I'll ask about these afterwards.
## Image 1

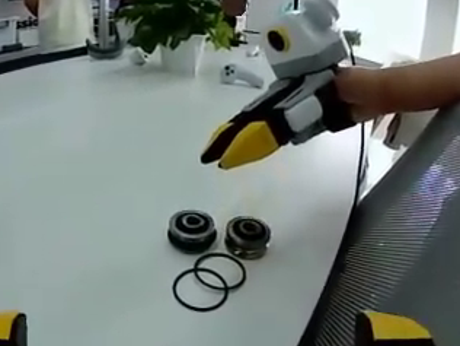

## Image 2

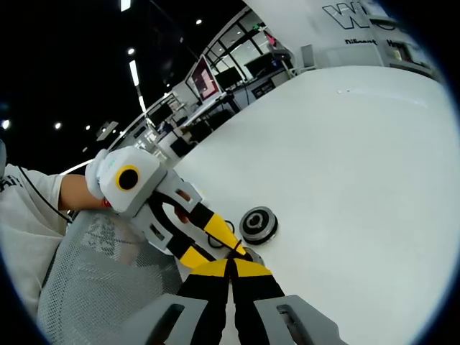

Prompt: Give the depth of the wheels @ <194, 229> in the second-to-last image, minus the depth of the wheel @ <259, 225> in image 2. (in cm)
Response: 11.6

